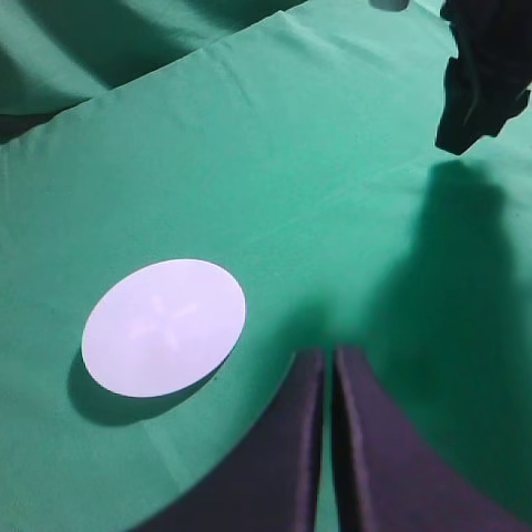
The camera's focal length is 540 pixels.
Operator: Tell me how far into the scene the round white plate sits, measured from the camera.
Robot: 39.5 cm
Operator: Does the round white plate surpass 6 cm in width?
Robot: Yes
